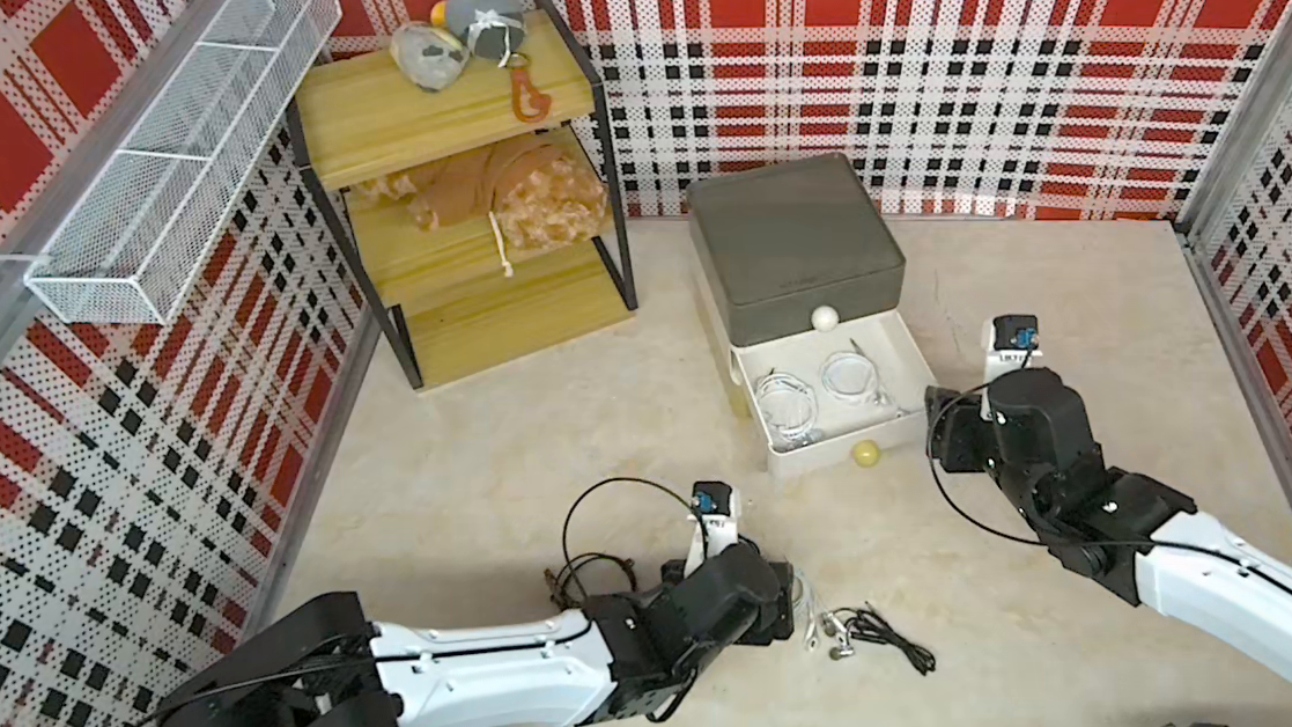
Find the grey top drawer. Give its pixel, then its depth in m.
(789, 244), 0.923 m
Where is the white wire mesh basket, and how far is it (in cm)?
(130, 254), 69.4 cm
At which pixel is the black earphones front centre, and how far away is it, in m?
(863, 625), 0.869 m
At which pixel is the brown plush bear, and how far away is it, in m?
(541, 191), 0.901 m
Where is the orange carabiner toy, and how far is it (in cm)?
(530, 104), 87.1 cm
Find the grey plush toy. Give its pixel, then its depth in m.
(487, 13), 0.876 m
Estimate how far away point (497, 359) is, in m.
1.085
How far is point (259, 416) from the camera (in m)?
0.956
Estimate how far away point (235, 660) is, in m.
0.459
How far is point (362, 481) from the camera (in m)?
0.993
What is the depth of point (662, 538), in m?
0.929
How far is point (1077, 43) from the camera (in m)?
1.067
